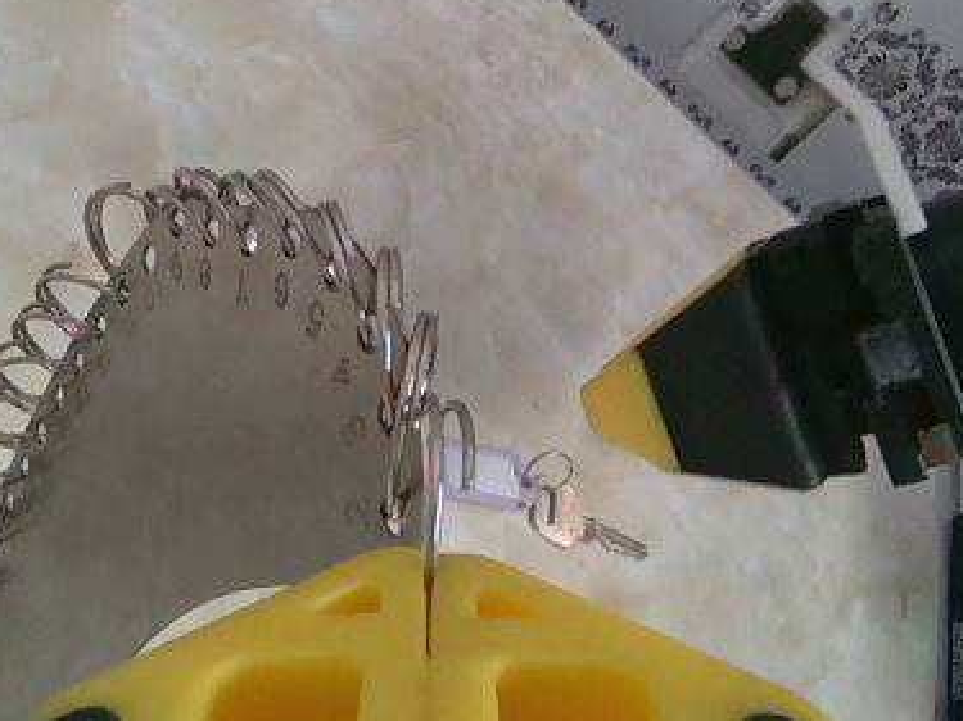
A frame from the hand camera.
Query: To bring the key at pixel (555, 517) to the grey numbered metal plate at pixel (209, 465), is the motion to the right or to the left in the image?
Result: Left.
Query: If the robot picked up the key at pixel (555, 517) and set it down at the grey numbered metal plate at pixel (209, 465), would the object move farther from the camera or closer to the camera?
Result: Closer.
